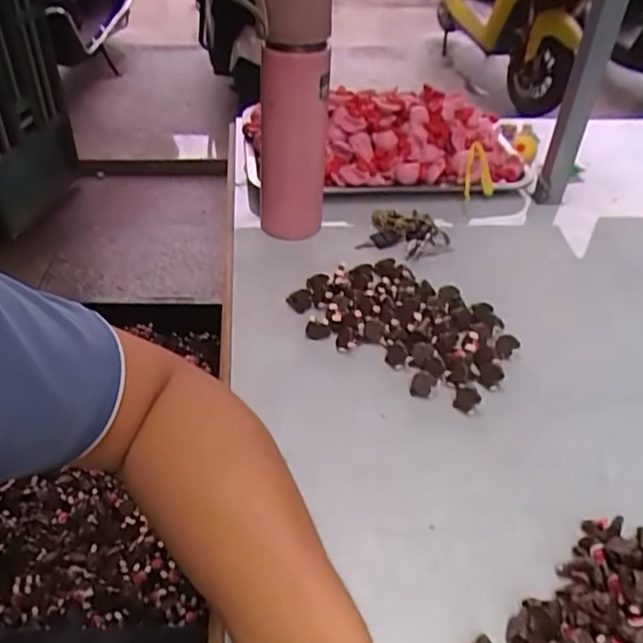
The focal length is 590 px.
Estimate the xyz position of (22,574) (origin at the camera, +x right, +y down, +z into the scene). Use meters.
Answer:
(-0.298, 0.252, 0.578)

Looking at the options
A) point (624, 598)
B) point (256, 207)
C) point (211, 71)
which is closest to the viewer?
point (624, 598)

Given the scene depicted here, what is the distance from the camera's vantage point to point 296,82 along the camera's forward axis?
20.49 inches

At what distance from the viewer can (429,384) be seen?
0.479 meters

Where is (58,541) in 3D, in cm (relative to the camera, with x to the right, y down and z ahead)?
(-28.1, 23.5, 62.1)

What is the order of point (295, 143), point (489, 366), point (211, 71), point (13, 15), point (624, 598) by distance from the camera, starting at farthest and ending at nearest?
point (211, 71), point (13, 15), point (295, 143), point (489, 366), point (624, 598)

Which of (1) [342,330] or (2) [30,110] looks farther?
(2) [30,110]

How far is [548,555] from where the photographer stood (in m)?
0.388

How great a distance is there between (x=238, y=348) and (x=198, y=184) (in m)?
1.731

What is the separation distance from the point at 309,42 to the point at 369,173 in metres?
0.199

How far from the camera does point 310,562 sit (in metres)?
0.315

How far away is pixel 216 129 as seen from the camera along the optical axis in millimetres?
2576

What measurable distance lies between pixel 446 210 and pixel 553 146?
5.31 inches

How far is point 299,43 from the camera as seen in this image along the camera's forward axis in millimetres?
536

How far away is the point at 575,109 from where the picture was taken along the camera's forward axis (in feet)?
2.138

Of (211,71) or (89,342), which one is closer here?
(89,342)

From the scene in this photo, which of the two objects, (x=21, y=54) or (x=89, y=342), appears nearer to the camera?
(x=89, y=342)

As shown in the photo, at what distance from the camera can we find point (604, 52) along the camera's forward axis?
24.49 inches

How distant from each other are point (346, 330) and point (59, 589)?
0.387 meters

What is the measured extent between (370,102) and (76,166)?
5.480ft

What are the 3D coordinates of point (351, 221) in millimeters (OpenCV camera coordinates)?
(35, -119, 704)

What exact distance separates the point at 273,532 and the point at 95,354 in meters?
0.147

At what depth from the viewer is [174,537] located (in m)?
0.352
